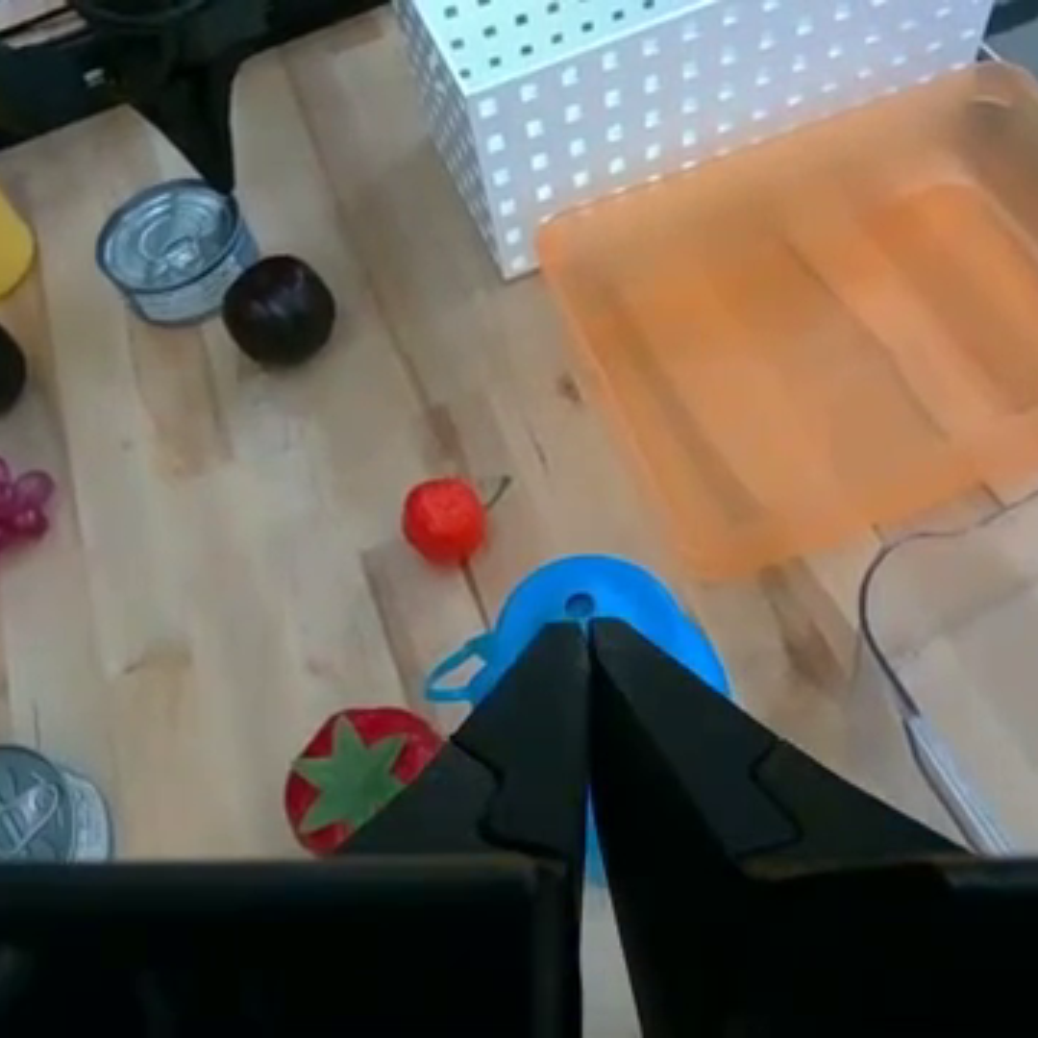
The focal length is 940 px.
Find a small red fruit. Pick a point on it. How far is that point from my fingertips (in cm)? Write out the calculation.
Where the fingertips would meet: at (602, 673), depth ≈ 10.9 cm
Small red fruit: at (373, 748), depth ≈ 34.1 cm
Forward = object depth - fingertip depth = 34.1 - 10.9 = 23.2 cm
Right of the fingertips ≈ -6.1 cm
Down from the fingertips ≈ 6.7 cm
Total distance = √(forward² + right² + down²) = √(23.2² + (-6.1)² + 6.7²) = 24.9 cm
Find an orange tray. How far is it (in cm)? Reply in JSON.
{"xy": [892, 307], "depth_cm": 47.2}
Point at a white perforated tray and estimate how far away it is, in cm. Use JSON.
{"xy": [583, 90], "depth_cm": 43.2}
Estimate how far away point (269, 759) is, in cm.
40.8
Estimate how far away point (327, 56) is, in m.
0.643
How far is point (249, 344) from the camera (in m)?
0.485
